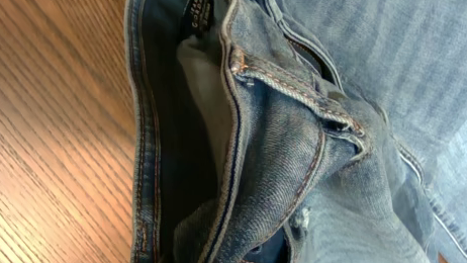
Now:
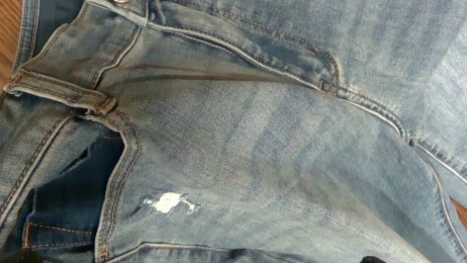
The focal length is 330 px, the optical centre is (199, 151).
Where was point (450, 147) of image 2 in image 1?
[444, 203]
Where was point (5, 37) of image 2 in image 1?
[82, 34]
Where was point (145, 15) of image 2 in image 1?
moved
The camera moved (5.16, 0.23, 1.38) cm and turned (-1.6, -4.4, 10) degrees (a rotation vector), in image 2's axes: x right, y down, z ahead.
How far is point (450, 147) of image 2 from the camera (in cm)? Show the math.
Same point in image 1: (444, 203)
Lens distortion: small
Corrected for the turn = (444, 203) rotated by (1.6, 4.4, -10) degrees = (490, 148)
Disparity in x = 490 - 450 = 40 px
Pixels from centre = 490 - 199 = 291 px
Depth = (focal length * move right - pixels from centre * move ahead) / disparity = (330 * 5.16 - 291 * 1.38) / 40 = (1702.8 - 401.58) / 40 = 1301.22 / 40 = 32.5 cm
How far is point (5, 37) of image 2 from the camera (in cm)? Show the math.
Same point in image 1: (82, 34)
Lens distortion: small
Corrected for the turn = (82, 34) rotated by (1.6, 4.4, -10) degrees = (90, 46)
Disparity in x = 90 - 5 = 85 px
Pixels from centre = 90 - 199 = -109 px
Depth = (focal length * move right - pixels from centre * move ahead) / disparity = (330 * 5.16 - (-109) * 1.38) / 85 = (1702.8 - (-150.42)) / 85 = 1853.22 / 85 = 21.8 cm
